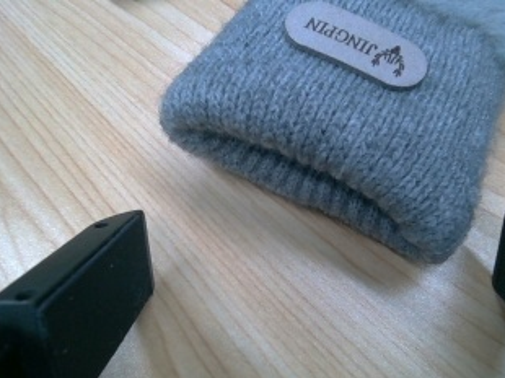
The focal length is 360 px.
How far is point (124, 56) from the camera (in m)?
0.136
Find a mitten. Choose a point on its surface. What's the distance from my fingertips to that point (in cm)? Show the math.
Where the fingertips would meet: pixel (317, 216), depth ≈ 11.2 cm
Mitten: pixel (367, 149), depth ≈ 8.1 cm
Ahead = object depth - fingertip depth = 8.1 - 11.2 = -3.1 cm
Right of the fingertips ≈ 0.9 cm
Down from the fingertips ≈ -1.7 cm
Total distance = √(ahead² + right² + down²) = √((-3.1)² + 0.9² + (-1.7)²) = 3.6 cm
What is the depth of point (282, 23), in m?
0.092
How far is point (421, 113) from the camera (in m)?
0.086
